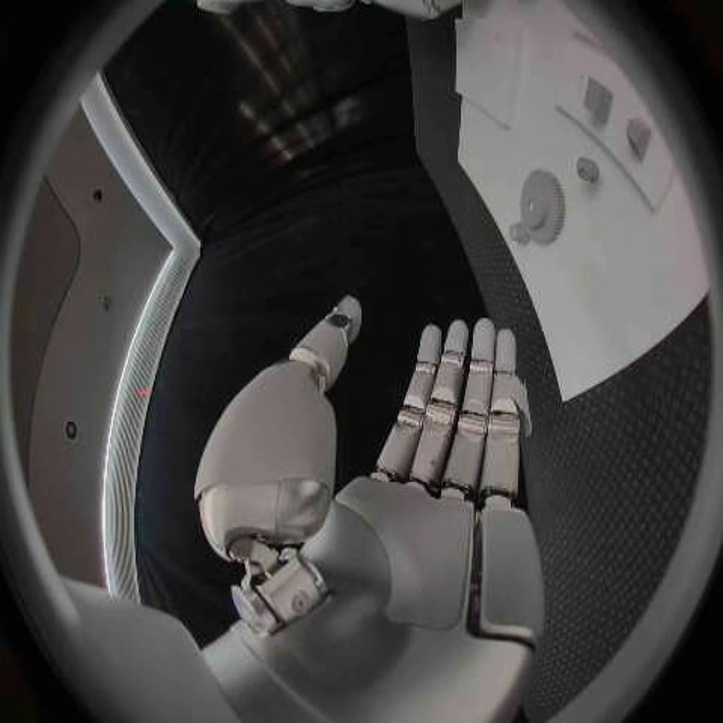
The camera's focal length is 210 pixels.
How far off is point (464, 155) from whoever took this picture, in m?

0.264 metres.

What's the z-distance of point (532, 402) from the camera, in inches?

8.4 inches.

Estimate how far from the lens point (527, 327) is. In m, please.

0.212 metres.

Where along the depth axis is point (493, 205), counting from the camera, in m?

0.230 metres.

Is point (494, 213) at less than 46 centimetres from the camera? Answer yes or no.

Yes.

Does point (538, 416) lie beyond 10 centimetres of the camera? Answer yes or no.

Yes.

